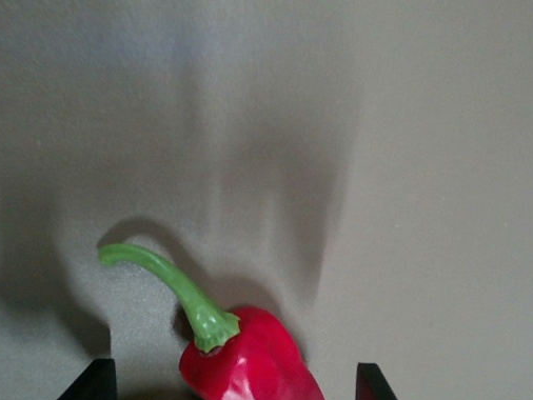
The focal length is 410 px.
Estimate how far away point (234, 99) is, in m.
0.128
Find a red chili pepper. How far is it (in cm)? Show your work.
Position in the image: (241, 363)
Edges: (186, 380), (276, 318)
Size in pixels = sqrt((276 - 186)^2 + (380 - 318)^2) = 109 px
Real size ≈ 3.8 cm
Distance from the camera = focal length * real size / size in pixels = 410 * 3.8 / 109 = 14.3 cm
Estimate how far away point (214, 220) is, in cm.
14.3
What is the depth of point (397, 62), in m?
0.141
